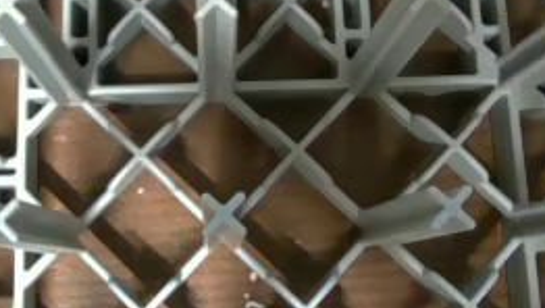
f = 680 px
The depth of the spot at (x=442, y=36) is 260 millimeters.
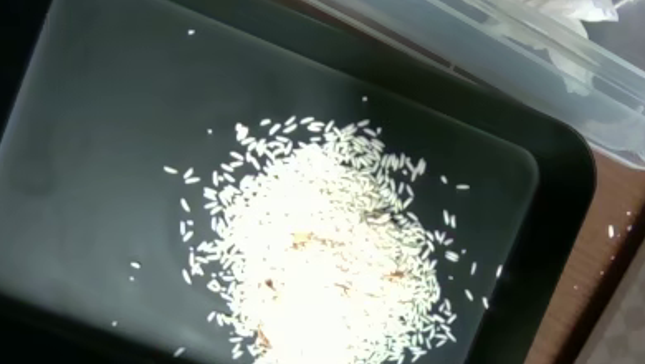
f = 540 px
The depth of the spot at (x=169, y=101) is 263 millimeters.
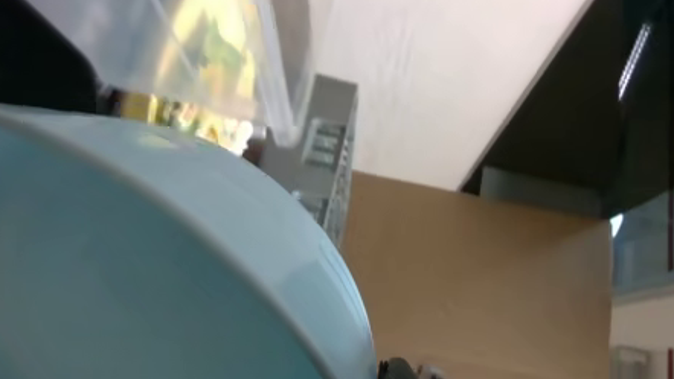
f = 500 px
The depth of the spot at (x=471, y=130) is 966 millimeters.
